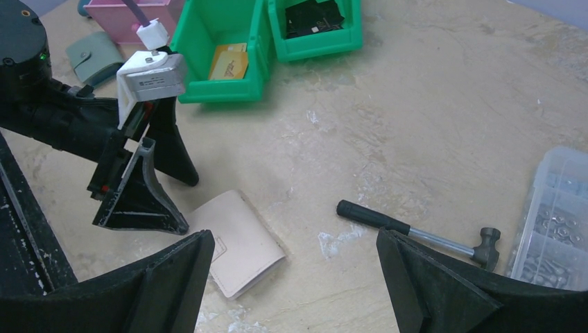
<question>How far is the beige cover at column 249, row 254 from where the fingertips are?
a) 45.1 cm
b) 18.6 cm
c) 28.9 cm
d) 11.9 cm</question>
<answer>b) 18.6 cm</answer>
